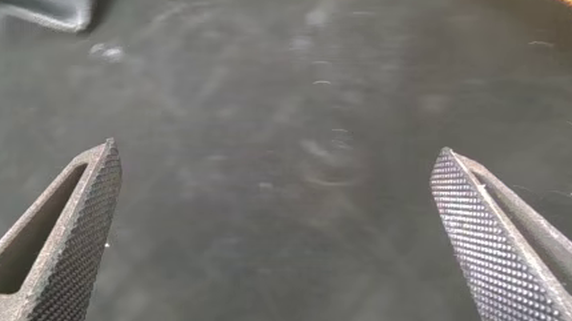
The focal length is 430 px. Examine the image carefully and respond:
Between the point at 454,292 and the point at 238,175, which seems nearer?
the point at 454,292

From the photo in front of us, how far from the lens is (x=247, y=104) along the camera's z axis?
24.8cm

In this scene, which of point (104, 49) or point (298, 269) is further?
point (104, 49)

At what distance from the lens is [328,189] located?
0.234m

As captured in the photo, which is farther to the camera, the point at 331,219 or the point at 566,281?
the point at 331,219

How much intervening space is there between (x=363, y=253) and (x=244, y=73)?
0.120 m

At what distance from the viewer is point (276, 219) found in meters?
0.234

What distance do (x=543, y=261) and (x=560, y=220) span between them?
5.65 inches

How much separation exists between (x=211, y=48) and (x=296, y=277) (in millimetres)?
140

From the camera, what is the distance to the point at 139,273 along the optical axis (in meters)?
0.236

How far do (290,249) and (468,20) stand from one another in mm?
154

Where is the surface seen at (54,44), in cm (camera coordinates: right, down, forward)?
(-15.0, -7.5, 27.0)

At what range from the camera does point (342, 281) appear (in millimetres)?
224

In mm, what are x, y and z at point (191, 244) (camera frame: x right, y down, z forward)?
(-53, 47, 236)

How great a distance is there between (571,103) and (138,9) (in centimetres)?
24.6

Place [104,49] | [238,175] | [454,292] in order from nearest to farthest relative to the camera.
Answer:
1. [454,292]
2. [238,175]
3. [104,49]

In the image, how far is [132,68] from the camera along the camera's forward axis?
0.260m

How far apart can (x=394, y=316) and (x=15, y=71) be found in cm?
27.4

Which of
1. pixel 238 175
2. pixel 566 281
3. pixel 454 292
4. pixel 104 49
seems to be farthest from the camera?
pixel 104 49

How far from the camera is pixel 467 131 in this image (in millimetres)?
232

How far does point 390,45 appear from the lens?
245 mm

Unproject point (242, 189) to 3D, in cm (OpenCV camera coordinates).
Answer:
(-2.5, 1.6, 23.9)

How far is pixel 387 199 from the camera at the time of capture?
23.0 centimetres
